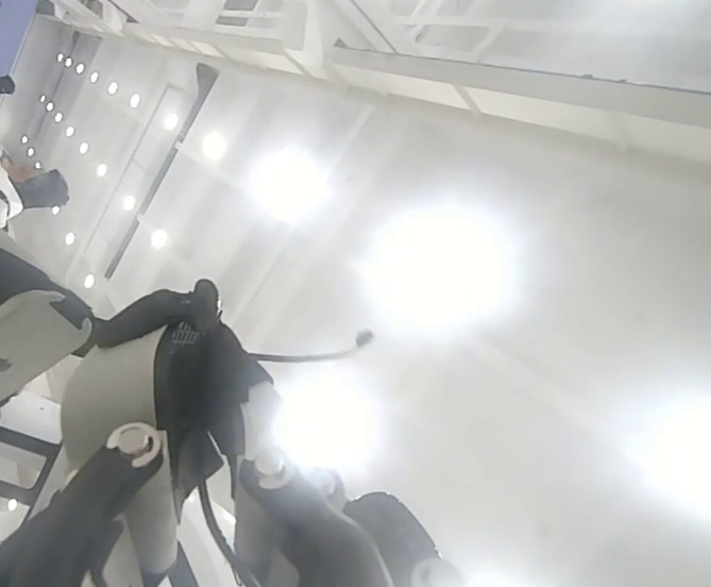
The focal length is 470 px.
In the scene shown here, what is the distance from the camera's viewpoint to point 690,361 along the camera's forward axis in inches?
127.25

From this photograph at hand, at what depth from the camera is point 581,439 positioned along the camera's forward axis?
11.218ft

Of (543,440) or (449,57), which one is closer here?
(543,440)

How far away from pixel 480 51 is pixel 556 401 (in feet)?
8.978

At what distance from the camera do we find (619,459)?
3281mm

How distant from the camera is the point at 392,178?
4.858 m

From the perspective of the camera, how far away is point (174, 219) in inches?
240.55

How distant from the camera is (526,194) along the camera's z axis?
4.049 meters

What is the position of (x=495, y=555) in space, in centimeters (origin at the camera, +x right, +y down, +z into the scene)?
(90.0, 182.7, 352.5)

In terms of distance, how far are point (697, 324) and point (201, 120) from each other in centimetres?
550.0

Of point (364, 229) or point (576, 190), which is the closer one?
point (576, 190)

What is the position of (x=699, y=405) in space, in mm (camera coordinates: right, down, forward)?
(1720, 640, 3143)

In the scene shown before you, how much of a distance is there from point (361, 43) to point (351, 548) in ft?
19.754

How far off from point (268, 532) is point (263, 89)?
6.452m

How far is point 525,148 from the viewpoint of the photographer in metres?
4.137

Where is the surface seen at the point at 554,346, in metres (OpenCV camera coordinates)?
(1.214, 0.388, 3.663)

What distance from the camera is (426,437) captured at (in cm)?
401.7

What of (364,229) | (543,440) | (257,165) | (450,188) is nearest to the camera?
(543,440)

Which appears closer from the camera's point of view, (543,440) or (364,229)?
(543,440)

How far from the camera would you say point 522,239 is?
398.1cm

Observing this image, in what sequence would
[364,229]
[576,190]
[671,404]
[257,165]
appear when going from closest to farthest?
[671,404]
[576,190]
[364,229]
[257,165]

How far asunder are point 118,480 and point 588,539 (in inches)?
147.65

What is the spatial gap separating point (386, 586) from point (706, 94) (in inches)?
146.60
